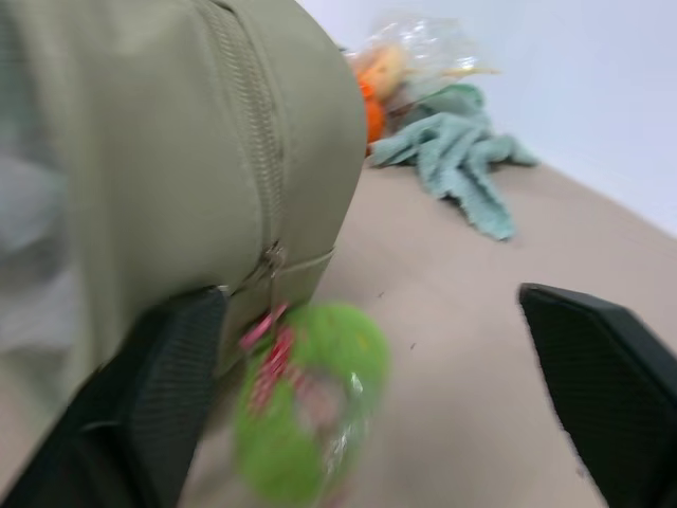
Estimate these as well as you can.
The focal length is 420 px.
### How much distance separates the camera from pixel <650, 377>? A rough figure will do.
About 6 cm

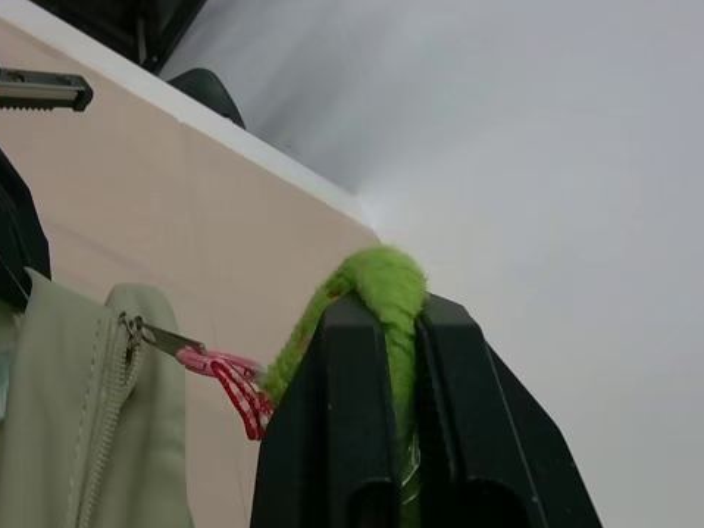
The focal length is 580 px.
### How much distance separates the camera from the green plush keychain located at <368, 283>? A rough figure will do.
About 8 cm

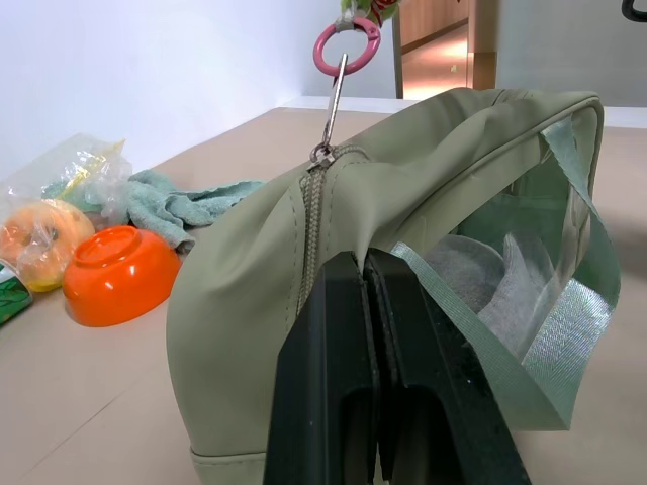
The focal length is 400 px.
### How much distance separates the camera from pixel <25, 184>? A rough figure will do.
About 38 cm

